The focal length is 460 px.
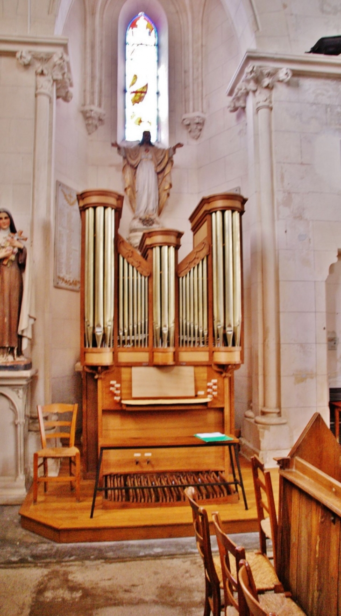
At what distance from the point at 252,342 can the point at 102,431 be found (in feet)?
8.56

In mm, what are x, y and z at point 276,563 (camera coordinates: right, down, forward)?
(624, 1502, 2676)

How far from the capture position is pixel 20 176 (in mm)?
5910

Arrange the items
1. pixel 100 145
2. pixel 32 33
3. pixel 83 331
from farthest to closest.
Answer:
pixel 100 145
pixel 32 33
pixel 83 331

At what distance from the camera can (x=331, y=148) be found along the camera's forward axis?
653cm

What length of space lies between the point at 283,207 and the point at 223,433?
3.20m

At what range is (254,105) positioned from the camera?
6.51m

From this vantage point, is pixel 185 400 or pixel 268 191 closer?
pixel 185 400

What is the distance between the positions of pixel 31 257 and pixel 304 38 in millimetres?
5052

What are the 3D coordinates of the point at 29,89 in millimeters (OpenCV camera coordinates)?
(-1868, -2899, 6047)

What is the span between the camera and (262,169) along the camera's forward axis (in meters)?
6.36

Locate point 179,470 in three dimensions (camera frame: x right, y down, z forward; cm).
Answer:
(10, 178, 500)

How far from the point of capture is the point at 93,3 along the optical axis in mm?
8133

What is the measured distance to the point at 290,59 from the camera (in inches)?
253

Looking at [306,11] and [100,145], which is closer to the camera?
[306,11]

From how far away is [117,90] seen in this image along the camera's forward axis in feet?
27.6

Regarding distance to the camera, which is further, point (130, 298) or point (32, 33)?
point (32, 33)

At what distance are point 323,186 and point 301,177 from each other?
1.11ft

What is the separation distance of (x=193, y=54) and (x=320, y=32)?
2545 millimetres

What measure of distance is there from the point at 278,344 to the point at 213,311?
1506 millimetres

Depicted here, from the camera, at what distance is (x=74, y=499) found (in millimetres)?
4637

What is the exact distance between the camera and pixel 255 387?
20.8ft

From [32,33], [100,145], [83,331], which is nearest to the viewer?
[83,331]
